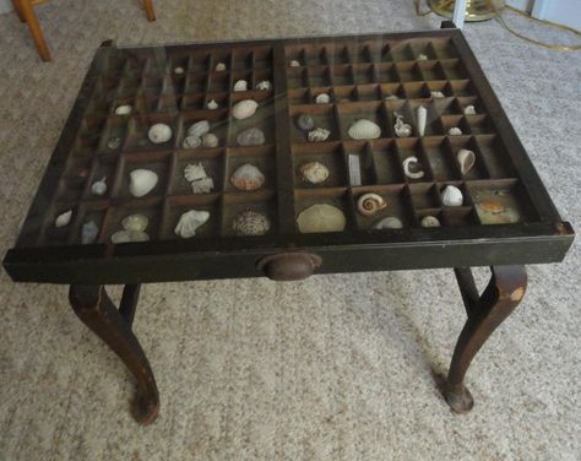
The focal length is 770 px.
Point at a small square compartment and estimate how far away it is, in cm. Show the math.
Pixel: (325, 160)
Opposite edges: (293, 156), (346, 172)
Size in pixels = √((346 - 293)² + (172 - 156)²) = 55 px
Physical size ≈ 9.3 cm
Depth = focal length × physical size / size in pixels = 770 × 9.3 / 55 = 130.2 cm
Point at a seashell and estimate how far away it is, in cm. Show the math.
Pixel: (321, 218)
Opposite edges: (297, 220), (345, 218)
Size in pixels = √((345 - 297)² + (220 - 218)²) = 48 px
Physical size ≈ 7.4 cm
Depth = focal length × physical size / size in pixels = 770 × 7.4 / 48 = 118.7 cm
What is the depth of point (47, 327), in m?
1.624
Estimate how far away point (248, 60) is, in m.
1.541
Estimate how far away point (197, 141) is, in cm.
132.9
